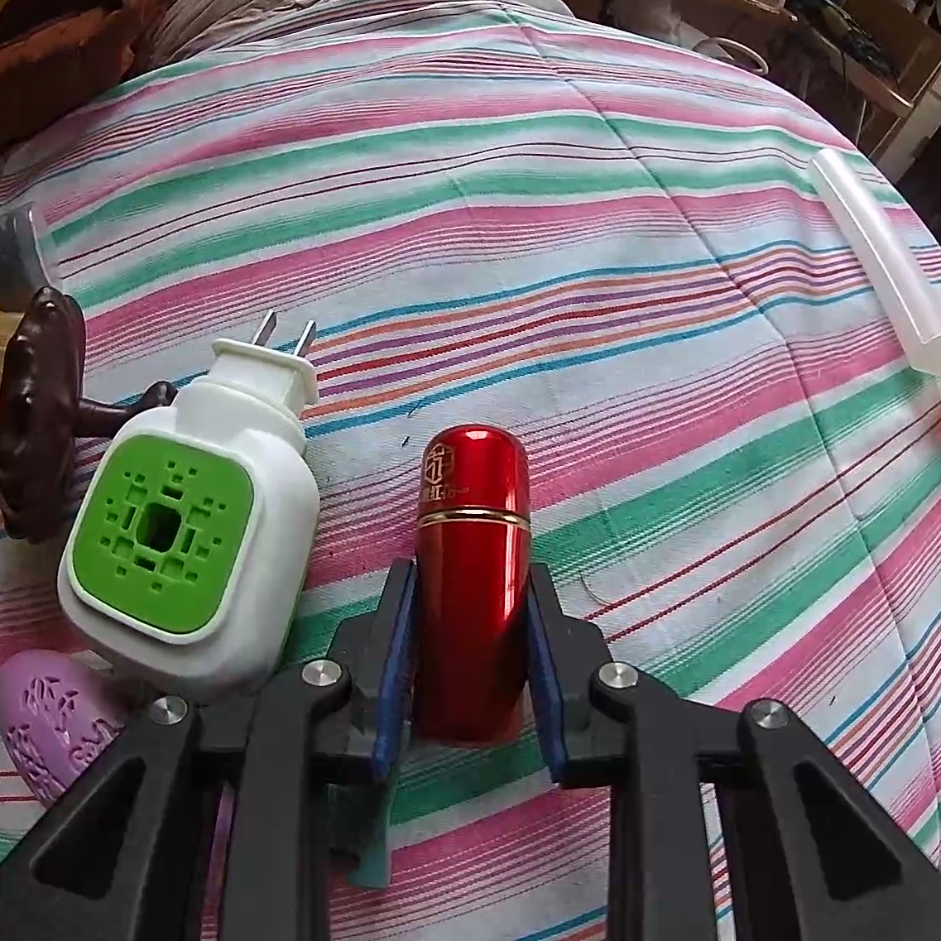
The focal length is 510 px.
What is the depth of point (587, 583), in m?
0.126
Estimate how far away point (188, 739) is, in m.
0.058
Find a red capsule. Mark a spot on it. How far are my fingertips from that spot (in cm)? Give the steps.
Where the fingertips would meet: pixel (471, 583), depth ≈ 12.9 cm
Red capsule: pixel (472, 528), depth ≈ 10.6 cm
Forward = object depth - fingertip depth = 10.6 - 12.9 = -2.3 cm
Right of the fingertips ≈ 0.0 cm
Down from the fingertips ≈ -1.9 cm
Total distance = √(forward² + right² + down²) = √((-2.3)² + 0.0² + (-1.9)²) = 3.0 cm
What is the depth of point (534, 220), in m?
0.177
